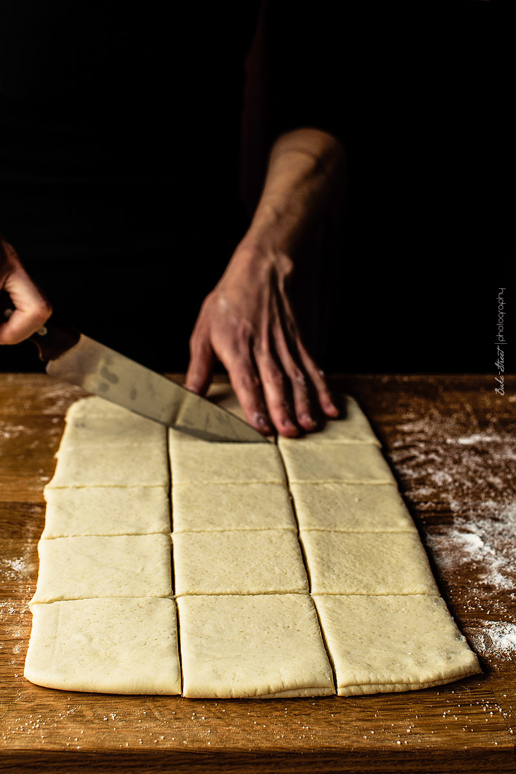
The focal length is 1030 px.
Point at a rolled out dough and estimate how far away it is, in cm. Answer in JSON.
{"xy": [233, 565], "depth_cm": 77.3}
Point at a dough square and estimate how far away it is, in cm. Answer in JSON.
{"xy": [392, 642], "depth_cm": 72.5}
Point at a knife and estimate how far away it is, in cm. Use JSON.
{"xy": [135, 386], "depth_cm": 88.5}
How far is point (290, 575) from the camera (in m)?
0.766
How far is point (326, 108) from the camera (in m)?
1.098
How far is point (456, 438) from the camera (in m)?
0.957
